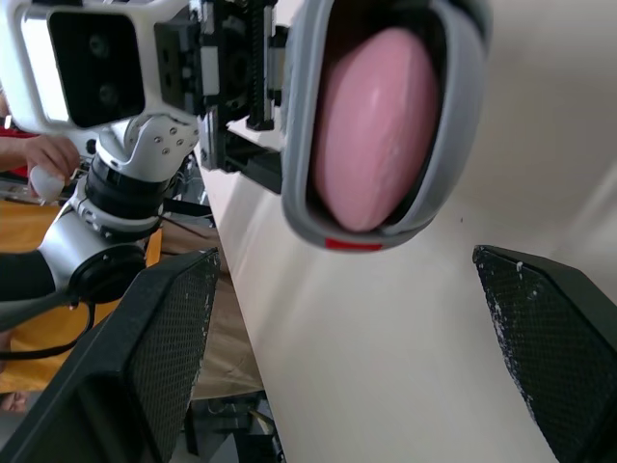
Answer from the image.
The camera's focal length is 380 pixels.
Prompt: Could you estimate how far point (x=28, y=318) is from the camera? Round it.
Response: 11 inches

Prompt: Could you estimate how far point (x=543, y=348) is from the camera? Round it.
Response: 3 inches

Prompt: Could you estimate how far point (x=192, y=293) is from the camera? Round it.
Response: 3 inches

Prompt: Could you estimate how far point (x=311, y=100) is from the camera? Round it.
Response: 3 inches

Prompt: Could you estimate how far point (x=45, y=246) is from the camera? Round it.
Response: 11 inches

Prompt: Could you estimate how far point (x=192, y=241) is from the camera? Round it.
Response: 35 inches

